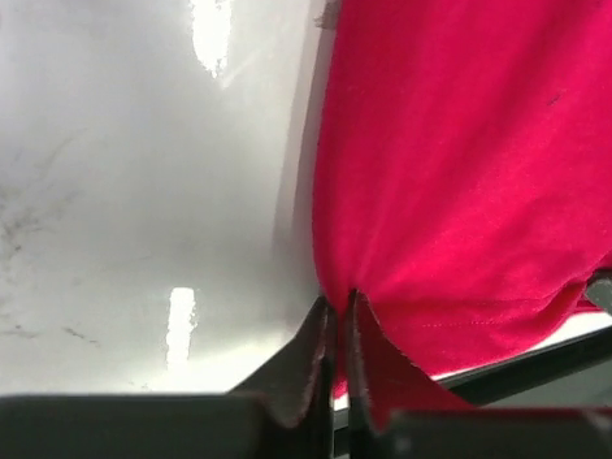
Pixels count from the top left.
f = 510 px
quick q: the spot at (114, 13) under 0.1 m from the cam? yes
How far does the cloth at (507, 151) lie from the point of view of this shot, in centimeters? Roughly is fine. 14
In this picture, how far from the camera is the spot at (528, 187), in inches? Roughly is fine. 6
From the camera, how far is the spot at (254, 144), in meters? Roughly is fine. 0.11
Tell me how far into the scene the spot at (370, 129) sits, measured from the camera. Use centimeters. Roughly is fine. 11
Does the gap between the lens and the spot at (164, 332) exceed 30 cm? no
